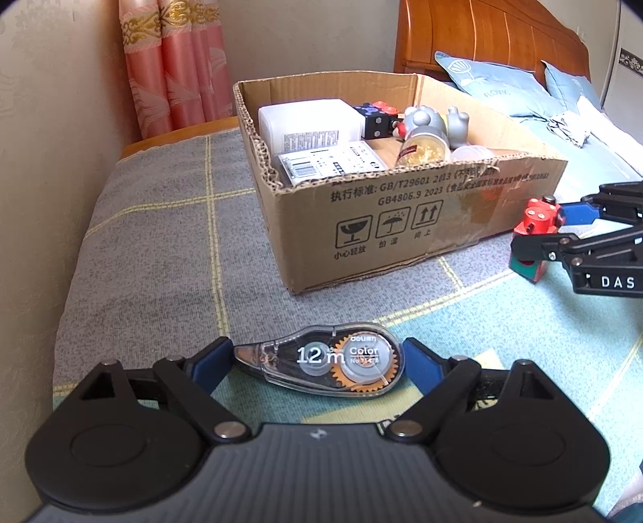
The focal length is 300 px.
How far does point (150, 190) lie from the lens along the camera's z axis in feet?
0.818

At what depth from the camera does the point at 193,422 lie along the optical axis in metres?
0.063

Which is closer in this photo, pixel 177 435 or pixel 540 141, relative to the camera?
pixel 177 435

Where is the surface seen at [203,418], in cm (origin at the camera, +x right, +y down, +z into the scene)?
(-2.8, 3.6, 6.3)

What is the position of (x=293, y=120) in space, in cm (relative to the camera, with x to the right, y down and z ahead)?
(-2.1, -12.7, 23.0)

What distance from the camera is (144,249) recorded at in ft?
0.662

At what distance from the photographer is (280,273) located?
0.181 meters

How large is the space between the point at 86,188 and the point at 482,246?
421mm

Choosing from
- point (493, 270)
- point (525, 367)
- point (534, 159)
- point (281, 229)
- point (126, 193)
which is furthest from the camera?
point (126, 193)

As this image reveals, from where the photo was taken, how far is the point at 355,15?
88.3 centimetres

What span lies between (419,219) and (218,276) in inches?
5.19

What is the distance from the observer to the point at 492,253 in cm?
21.0

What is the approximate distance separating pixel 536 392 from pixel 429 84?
38.7 cm

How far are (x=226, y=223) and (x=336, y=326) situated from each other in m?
0.132

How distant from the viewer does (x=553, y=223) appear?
6.44 inches

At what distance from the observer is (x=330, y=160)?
230 millimetres

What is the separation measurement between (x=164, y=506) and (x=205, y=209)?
9.21 inches

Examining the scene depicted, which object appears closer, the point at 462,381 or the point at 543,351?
the point at 462,381

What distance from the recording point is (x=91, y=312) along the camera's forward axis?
163mm

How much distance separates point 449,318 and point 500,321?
0.039m

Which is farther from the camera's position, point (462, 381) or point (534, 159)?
point (534, 159)

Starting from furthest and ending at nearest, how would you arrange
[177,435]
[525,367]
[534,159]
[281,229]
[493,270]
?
1. [493,270]
2. [534,159]
3. [281,229]
4. [525,367]
5. [177,435]

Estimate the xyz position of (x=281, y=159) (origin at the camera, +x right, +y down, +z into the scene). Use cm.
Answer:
(-2.9, -8.9, 22.8)
